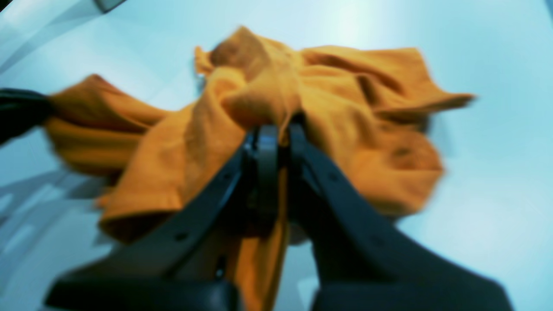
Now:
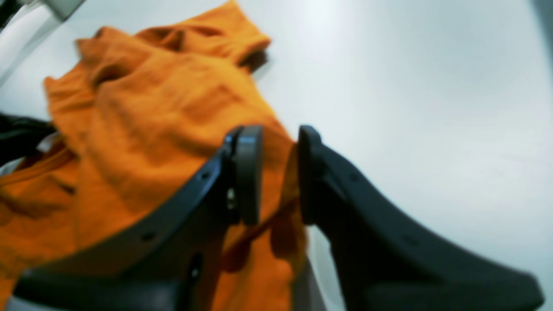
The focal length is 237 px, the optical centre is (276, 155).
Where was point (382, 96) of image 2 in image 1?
[454, 240]
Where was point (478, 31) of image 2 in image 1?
[551, 195]
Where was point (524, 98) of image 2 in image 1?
out of view
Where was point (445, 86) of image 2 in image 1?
[519, 249]
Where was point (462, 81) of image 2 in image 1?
[535, 249]
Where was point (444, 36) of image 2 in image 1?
[517, 188]
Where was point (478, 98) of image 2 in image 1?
[550, 274]
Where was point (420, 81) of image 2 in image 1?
[494, 236]
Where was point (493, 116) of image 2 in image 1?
out of view
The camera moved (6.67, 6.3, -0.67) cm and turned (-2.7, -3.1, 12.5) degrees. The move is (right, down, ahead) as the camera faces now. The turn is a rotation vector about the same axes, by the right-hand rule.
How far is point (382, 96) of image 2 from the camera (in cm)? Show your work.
In image 1: (454, 240)
Lens distortion: small
Without the rotation = (454, 240) rotated by (2.7, 3.1, -12.5) degrees = (486, 188)
Shift in x = 486 − 382 = 104 px
Pixels from centre = 486 − 276 = 210 px
Depth = (focal length × move right − pixels from centre × move ahead) ÷ shift = (237 × 6.67 − 210 × (-0.67)) ÷ 104 = (1580.79 − (-140.7)) ÷ 104 = 1721.49 ÷ 104 = 16.6 cm
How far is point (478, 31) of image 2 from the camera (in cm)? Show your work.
In image 1: (551, 195)
Lens distortion: too large to triangulate
Depth by eye ≈ 16.3 cm
